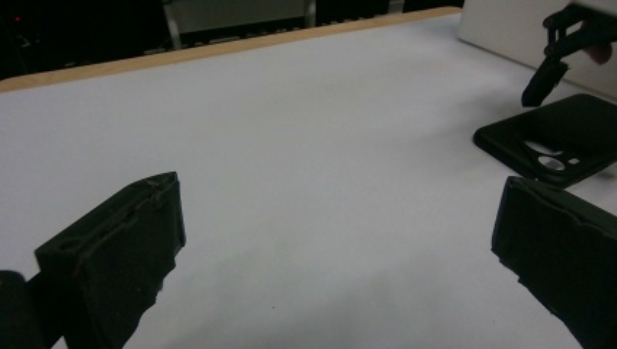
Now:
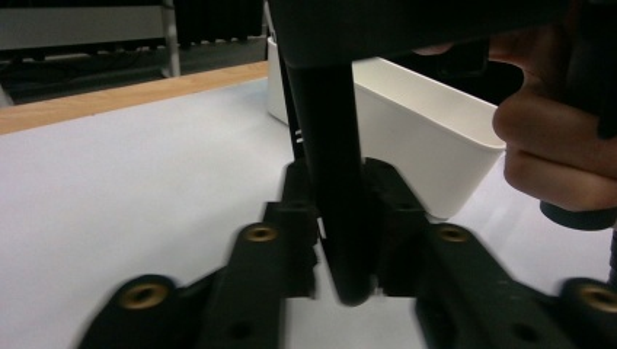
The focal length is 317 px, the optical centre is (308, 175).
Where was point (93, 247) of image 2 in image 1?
[359, 105]
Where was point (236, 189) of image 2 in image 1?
[451, 83]
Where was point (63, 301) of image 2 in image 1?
[354, 128]
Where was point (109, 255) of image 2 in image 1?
[372, 110]
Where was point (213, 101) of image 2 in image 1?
[405, 30]
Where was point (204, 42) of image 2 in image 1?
[333, 23]
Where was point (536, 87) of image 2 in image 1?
out of view
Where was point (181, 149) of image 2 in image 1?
[394, 58]
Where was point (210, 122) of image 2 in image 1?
[409, 43]
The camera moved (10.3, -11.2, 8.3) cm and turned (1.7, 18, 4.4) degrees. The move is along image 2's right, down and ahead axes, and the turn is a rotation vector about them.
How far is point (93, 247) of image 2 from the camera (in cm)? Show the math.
In image 1: (359, 105)
Lens distortion: small
Without the rotation = (359, 105) rotated by (-1.7, -18, -4.4) degrees = (253, 115)
Disparity in x = 253 - 93 = 160 px
Pixels from centre = 253 - 308 = -55 px
Depth = (focal length × move right - pixels from centre × move ahead) / disparity = (317 × 10.3 - (-55) × 8.3) / 160 = (3265.1 - (-456.5)) / 160 = 3721.6 / 160 = 23.3 cm
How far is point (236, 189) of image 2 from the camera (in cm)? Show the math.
In image 1: (451, 83)
Lens distortion: small
Without the rotation = (451, 83) rotated by (-1.7, -18, -4.4) degrees = (336, 94)
Disparity in x = 336 - 236 = 100 px
Pixels from centre = 336 - 308 = 28 px
Depth = (focal length × move right - pixels from centre × move ahead) / disparity = (317 × 10.3 - 28 × 8.3) / 100 = (3265.1 - 232.4) / 100 = 3032.7 / 100 = 30.3 cm
